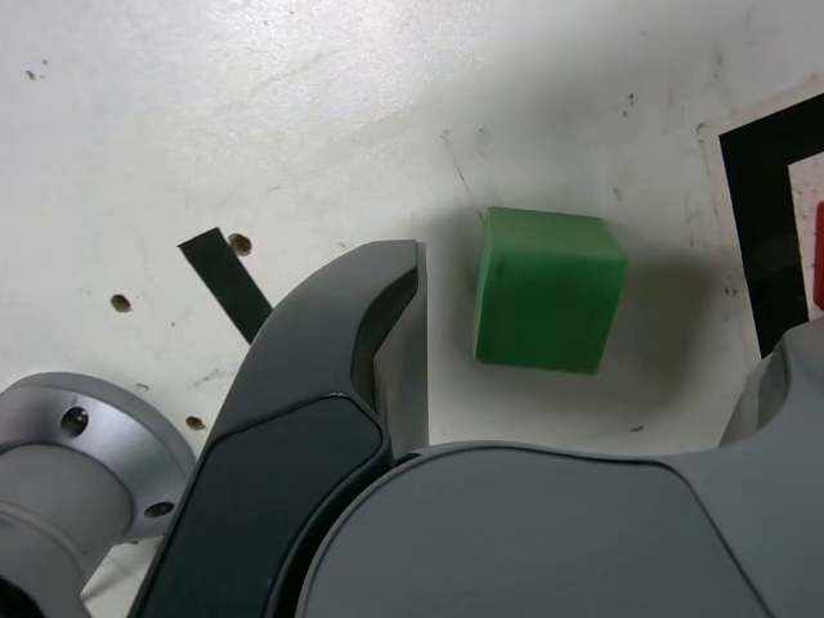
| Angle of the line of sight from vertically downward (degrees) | 29 |
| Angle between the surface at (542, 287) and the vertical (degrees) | 87 |
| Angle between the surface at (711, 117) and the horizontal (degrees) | 0 |
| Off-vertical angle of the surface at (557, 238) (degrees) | 1 |
